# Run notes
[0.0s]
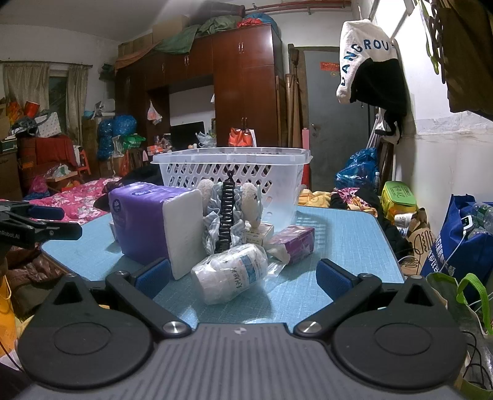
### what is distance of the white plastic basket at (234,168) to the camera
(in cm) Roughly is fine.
roughly 34 cm

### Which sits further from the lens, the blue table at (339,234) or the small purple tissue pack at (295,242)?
the blue table

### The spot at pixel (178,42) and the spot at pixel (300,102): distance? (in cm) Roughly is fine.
roughly 185 cm

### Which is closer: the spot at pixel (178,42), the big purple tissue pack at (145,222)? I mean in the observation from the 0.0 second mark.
the big purple tissue pack at (145,222)

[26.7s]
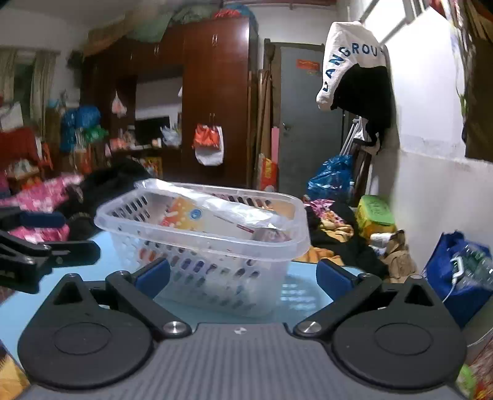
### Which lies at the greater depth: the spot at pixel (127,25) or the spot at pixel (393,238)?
the spot at pixel (127,25)

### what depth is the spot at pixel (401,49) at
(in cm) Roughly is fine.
roughly 79 cm

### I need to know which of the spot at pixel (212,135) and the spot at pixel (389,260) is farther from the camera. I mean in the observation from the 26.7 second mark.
the spot at pixel (212,135)

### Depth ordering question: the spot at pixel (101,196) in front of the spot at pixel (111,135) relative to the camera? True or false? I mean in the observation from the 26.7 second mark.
true

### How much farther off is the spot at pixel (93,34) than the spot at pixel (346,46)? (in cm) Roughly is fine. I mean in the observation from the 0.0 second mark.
roughly 157 cm

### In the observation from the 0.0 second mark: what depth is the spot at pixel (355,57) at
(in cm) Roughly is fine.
roughly 98 cm

